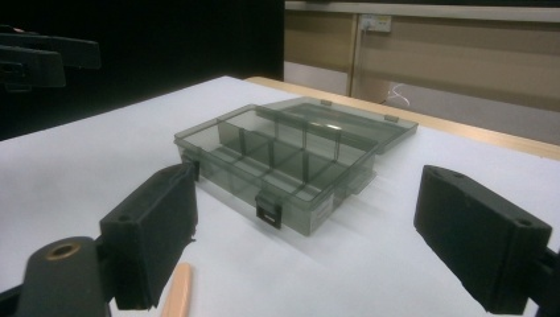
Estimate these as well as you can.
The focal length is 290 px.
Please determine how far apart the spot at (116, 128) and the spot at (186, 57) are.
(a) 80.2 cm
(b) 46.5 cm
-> (b)
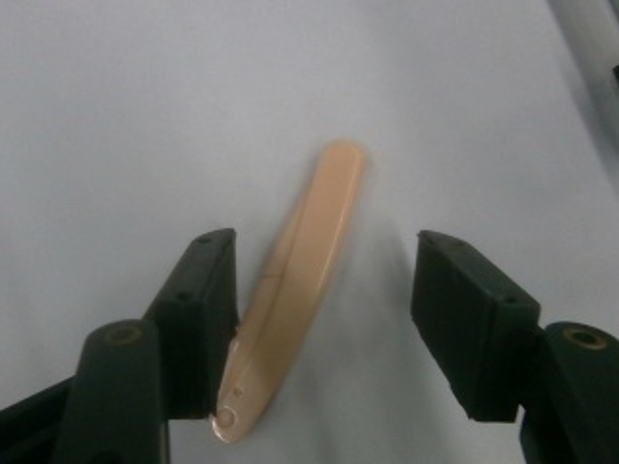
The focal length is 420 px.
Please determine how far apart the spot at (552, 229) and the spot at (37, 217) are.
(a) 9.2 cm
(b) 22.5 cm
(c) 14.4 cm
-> (c)
